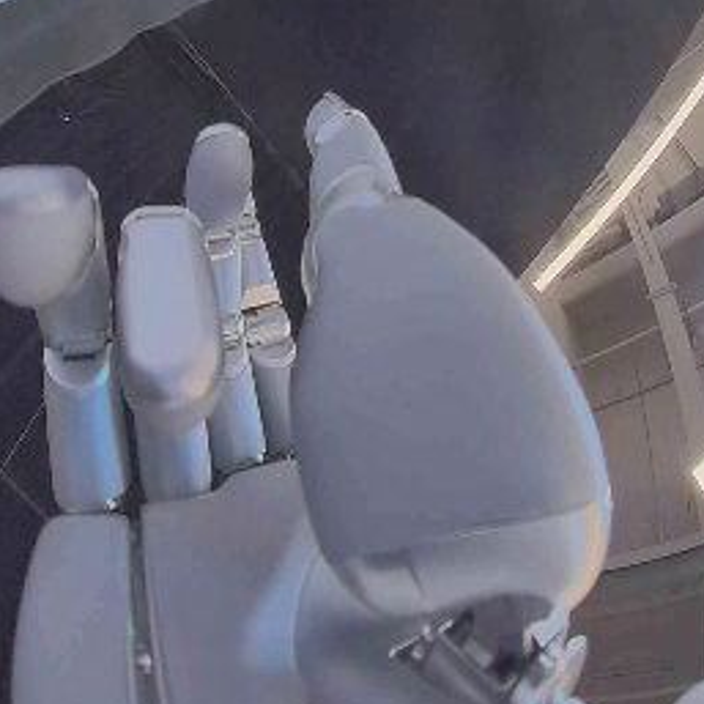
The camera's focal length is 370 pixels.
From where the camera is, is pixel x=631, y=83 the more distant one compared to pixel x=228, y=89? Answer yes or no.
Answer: Yes.
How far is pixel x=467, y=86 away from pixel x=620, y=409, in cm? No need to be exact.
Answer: About 245 cm.
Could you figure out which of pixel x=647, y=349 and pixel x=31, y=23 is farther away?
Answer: Pixel x=647, y=349.
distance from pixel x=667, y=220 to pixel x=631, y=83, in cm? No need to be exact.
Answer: About 191 cm.
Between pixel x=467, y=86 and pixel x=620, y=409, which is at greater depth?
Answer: Pixel x=620, y=409.
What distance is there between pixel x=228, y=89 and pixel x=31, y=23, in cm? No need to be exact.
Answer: About 77 cm.
